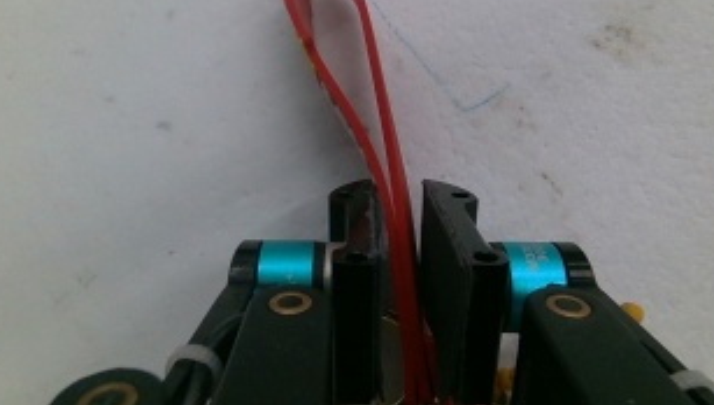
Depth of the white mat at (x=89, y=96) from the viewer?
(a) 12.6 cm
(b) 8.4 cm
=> (a)
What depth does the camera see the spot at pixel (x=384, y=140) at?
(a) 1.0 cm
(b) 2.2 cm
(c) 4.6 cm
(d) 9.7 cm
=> (d)
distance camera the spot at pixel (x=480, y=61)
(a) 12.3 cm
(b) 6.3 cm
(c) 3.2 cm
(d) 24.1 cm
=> (a)
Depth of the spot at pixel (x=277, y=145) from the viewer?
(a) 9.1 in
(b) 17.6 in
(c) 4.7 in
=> (c)
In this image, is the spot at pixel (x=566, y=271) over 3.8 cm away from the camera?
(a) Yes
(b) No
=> (a)
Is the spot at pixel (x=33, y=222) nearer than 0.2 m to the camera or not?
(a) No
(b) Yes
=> (b)
